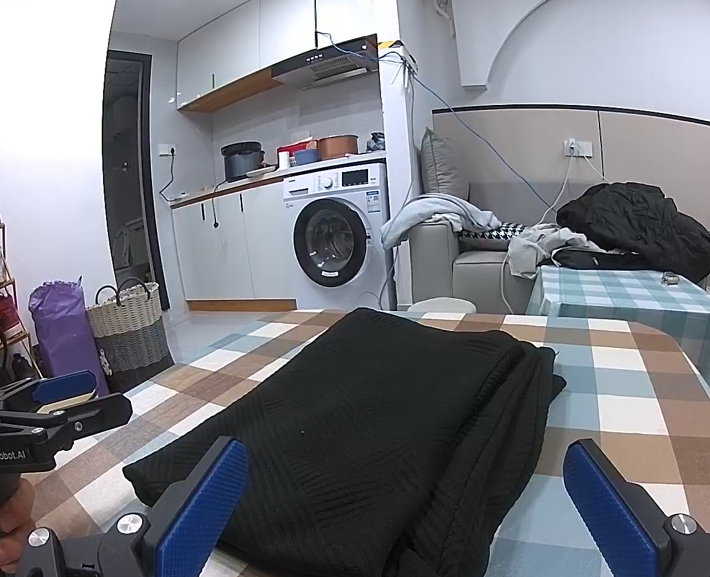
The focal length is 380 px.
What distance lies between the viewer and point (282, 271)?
2.420 m

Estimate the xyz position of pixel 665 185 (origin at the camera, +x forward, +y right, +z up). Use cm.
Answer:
(180.7, 194.8, 76.1)

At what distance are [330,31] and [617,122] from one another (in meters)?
1.931

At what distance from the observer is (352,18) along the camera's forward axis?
6.584 ft

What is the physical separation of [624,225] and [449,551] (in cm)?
174.2

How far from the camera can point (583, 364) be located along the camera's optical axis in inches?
14.48

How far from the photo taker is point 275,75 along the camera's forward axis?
7.823 feet

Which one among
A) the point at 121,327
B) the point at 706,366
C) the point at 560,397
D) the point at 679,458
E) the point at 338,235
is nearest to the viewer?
the point at 679,458

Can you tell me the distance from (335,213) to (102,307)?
50.69 inches

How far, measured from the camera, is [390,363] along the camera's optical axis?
393mm

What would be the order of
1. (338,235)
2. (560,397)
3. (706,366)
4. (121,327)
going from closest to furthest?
(560,397), (706,366), (121,327), (338,235)

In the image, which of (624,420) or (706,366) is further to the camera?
(706,366)

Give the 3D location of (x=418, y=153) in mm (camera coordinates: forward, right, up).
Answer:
(2015, 333, 756)

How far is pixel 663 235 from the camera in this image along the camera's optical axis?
126.3cm

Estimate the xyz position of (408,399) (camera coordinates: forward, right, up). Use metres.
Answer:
(0.317, 0.045, -0.096)

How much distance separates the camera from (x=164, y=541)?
0.060 meters

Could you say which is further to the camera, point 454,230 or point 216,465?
point 454,230

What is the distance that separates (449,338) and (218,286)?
2579 mm

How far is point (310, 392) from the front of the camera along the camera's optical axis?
356mm

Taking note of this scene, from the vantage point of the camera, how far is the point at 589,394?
307 millimetres

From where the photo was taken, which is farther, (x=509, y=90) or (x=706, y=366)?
(x=509, y=90)

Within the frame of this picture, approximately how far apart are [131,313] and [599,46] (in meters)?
3.053

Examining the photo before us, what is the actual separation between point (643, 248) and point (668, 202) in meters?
0.324
